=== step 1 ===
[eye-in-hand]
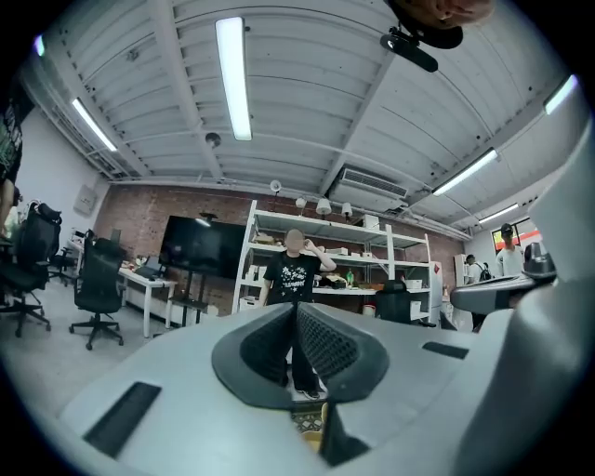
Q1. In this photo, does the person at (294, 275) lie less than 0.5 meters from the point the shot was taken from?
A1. no

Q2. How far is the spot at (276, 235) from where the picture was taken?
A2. 2.19 meters

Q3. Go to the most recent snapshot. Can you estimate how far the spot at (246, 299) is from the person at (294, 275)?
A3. 0.60 meters

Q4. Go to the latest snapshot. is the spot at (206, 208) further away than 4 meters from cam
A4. no

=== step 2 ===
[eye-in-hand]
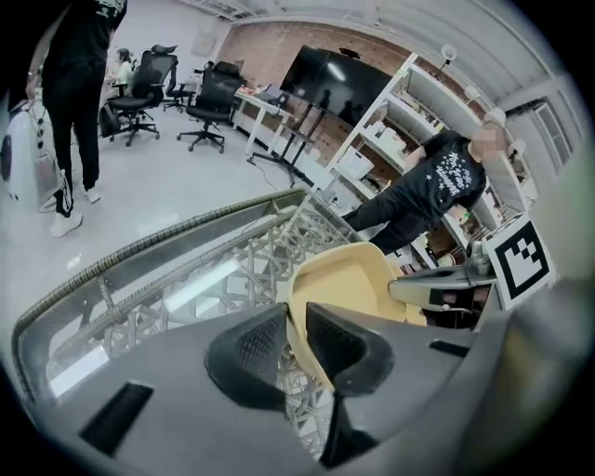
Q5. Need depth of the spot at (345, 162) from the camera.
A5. 1.17 meters

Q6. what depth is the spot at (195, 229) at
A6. 0.17 meters

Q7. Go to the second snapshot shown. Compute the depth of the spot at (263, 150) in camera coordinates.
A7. 2.17 meters

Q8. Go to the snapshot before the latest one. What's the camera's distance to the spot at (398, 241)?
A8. 2.03 meters

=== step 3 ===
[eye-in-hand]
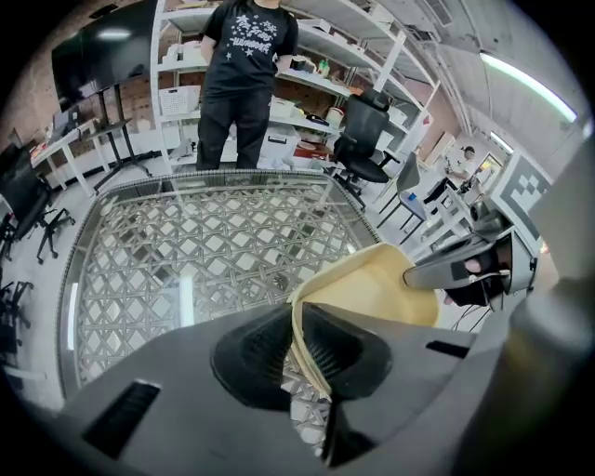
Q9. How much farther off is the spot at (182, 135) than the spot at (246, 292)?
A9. 0.98 meters

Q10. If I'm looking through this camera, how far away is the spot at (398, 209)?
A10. 1.81 meters

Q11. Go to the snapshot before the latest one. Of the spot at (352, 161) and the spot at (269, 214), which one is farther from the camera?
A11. the spot at (352, 161)

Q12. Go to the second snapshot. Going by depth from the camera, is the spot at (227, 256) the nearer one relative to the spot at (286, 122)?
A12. yes

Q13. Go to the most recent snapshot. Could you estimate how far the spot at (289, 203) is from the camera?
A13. 0.28 meters

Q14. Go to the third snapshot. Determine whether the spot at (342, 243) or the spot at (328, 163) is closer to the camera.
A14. the spot at (342, 243)

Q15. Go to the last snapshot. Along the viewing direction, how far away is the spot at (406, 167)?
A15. 1.02 meters

